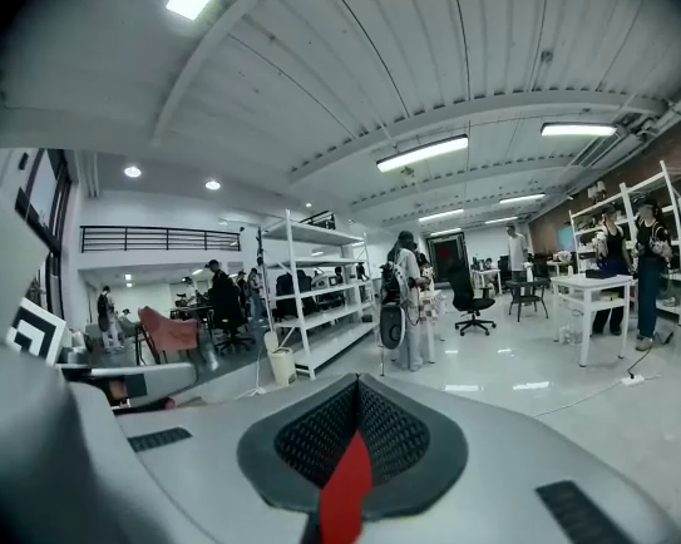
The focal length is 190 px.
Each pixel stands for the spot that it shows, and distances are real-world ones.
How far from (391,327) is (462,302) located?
1404mm

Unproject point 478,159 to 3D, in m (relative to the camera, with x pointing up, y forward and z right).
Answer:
(1.961, 2.460, 2.256)

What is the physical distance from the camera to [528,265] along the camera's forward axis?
2086 mm

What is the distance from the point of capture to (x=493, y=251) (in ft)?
13.856

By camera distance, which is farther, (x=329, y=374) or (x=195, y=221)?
(x=195, y=221)

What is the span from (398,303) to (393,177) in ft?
8.203

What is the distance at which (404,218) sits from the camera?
4.763 meters

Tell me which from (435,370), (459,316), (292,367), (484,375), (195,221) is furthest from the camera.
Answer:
(195,221)

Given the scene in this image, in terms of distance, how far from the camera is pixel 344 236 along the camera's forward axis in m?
2.945

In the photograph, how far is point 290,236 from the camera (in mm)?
2011

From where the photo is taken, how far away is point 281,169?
8.553 ft

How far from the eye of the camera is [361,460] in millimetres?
319

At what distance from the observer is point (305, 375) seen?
200.9 centimetres

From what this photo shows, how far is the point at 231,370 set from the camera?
1758 millimetres

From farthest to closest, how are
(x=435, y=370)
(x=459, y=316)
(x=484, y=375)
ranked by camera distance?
(x=459, y=316), (x=435, y=370), (x=484, y=375)

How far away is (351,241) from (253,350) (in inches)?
92.87

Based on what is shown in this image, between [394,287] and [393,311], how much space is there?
0.771 ft

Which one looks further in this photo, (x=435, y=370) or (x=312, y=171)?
(x=312, y=171)

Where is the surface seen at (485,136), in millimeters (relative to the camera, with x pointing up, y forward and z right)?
(1953, 1868, 1935)

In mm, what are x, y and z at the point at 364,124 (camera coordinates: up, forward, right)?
(1704, 1884, 231)

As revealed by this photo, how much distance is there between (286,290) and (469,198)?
4.694 metres

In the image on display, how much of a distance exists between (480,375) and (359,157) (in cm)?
306.3
